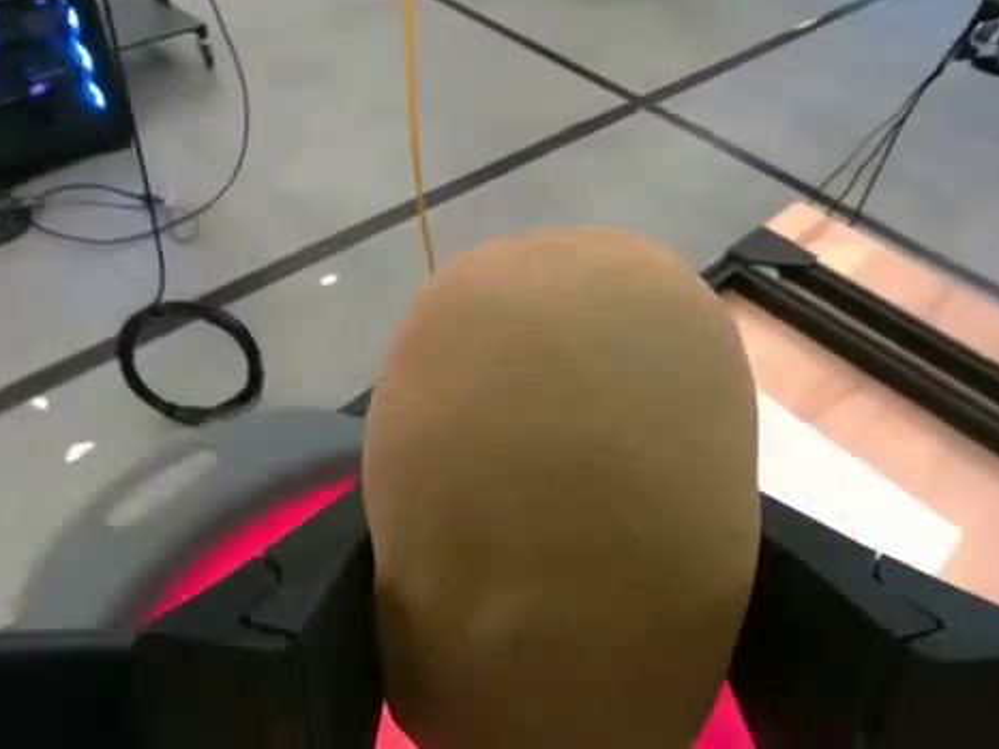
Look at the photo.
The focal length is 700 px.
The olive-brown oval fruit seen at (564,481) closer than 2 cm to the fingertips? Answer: no
